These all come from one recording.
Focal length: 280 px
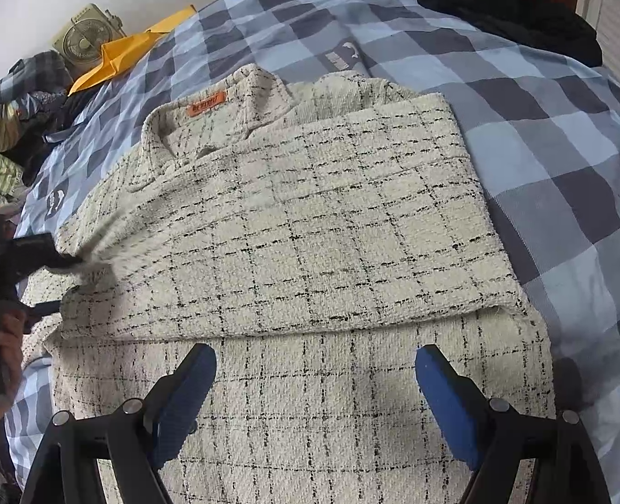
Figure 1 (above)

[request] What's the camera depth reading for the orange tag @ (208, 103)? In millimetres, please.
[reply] roughly 333 millimeters
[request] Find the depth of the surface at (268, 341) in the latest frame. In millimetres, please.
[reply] roughly 195 millimeters
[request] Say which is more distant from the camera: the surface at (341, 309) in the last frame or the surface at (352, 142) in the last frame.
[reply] the surface at (352, 142) in the last frame
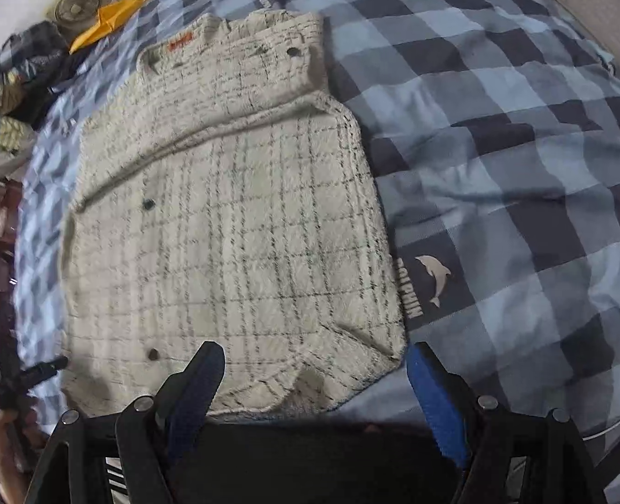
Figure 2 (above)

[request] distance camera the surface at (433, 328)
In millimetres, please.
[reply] roughly 218 millimeters
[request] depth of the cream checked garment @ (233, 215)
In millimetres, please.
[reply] roughly 289 millimeters
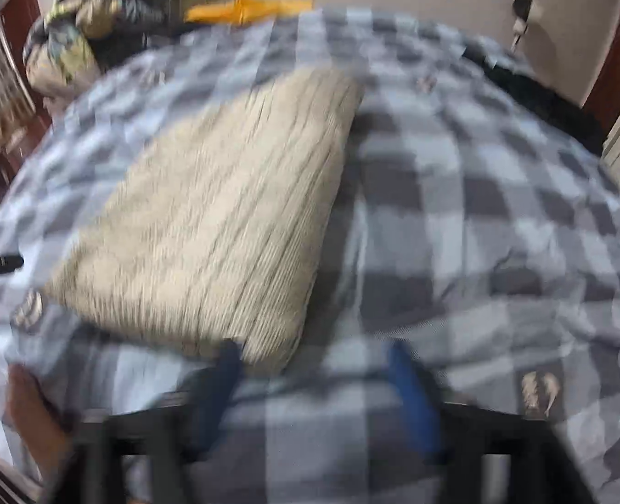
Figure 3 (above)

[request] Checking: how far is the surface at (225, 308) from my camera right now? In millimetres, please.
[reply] roughly 141 millimeters
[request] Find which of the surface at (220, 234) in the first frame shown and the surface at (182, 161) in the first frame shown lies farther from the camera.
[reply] the surface at (182, 161) in the first frame shown
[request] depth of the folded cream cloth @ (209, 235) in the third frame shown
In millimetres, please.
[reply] roughly 164 millimeters
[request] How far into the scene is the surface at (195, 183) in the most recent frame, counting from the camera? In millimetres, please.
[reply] roughly 191 millimeters
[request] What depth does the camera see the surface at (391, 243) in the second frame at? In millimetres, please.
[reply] roughly 239 millimeters
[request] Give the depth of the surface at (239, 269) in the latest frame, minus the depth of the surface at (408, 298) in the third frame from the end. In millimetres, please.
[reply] -27 millimeters
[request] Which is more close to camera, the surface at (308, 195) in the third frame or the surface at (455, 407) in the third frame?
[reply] the surface at (455, 407) in the third frame
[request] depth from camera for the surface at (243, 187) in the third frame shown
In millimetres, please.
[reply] roughly 182 millimeters
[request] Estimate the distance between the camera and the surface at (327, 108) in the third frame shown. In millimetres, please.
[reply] roughly 230 millimeters
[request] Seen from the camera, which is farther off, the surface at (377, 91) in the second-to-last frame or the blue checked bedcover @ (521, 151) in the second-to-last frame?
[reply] the surface at (377, 91) in the second-to-last frame
